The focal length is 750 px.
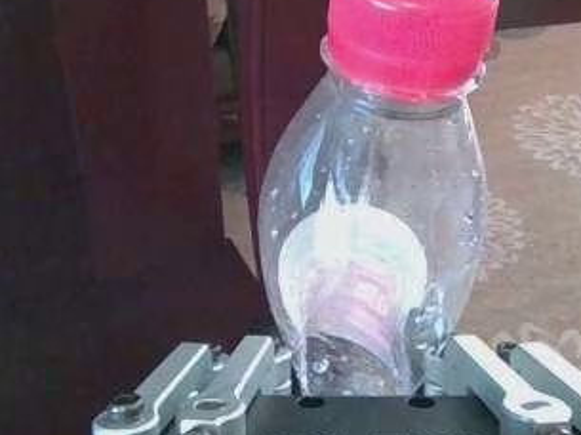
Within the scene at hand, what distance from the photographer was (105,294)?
38.81 inches

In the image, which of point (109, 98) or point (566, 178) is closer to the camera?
point (109, 98)

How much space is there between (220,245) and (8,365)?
0.322 m

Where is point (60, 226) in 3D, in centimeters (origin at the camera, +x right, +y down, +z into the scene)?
(-28.5, 1.0, 93.5)

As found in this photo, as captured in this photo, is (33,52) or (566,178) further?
(566,178)

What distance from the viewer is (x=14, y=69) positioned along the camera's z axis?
0.812 meters

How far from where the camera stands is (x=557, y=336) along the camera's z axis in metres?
1.016

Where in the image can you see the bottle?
[378, 212]

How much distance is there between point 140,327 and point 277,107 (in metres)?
0.450

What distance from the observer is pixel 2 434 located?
2.689ft

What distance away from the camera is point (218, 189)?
1.033m

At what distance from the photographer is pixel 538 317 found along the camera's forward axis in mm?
1054

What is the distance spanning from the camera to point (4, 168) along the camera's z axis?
0.861 meters

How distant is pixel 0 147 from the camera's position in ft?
2.776

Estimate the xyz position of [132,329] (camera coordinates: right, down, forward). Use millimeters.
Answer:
(-195, 137, 942)

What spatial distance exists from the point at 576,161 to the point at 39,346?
1029 mm

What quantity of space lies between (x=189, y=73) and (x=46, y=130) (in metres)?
0.190
